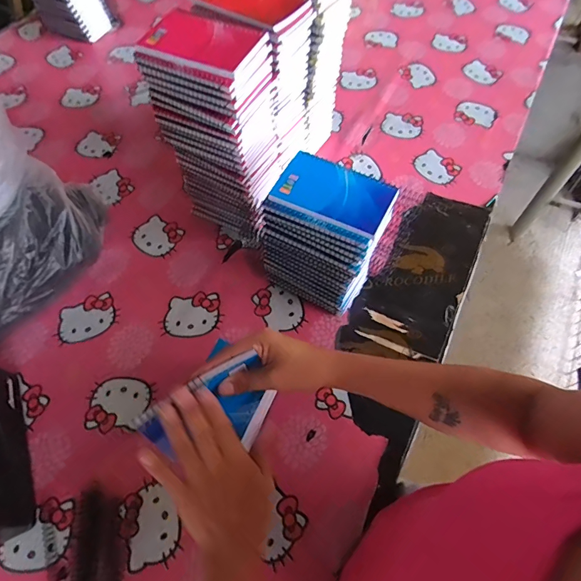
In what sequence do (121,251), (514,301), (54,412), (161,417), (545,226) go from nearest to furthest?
(161,417) → (54,412) → (121,251) → (514,301) → (545,226)

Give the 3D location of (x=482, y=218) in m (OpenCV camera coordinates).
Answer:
(0.339, -0.127, 0.702)

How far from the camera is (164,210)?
0.711 m

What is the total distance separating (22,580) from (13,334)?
1.053 ft

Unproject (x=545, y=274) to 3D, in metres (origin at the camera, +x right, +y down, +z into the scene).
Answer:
(1.160, -0.073, 1.812)

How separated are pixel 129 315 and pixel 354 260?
1.186 feet

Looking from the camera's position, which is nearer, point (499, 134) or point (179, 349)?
point (179, 349)

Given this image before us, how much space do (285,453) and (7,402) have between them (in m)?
0.366

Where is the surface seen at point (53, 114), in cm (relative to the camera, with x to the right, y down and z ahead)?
(-50.7, -37.6, 85.1)

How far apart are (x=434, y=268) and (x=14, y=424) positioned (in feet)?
2.111

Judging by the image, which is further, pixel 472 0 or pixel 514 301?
pixel 514 301

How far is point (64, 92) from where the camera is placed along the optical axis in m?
0.890

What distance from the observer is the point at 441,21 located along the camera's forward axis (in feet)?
3.336

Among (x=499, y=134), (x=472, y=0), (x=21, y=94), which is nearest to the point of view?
(x=499, y=134)

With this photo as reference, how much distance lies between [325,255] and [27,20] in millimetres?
1141

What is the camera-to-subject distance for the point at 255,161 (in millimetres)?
553

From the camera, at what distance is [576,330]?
5.430 feet

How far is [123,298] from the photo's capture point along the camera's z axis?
0.628 m

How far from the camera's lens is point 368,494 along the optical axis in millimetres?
489

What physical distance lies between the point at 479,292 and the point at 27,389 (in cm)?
157.0

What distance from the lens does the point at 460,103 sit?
0.826 metres

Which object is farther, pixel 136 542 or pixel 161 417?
pixel 136 542

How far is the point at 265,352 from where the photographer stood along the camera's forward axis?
1.339 ft
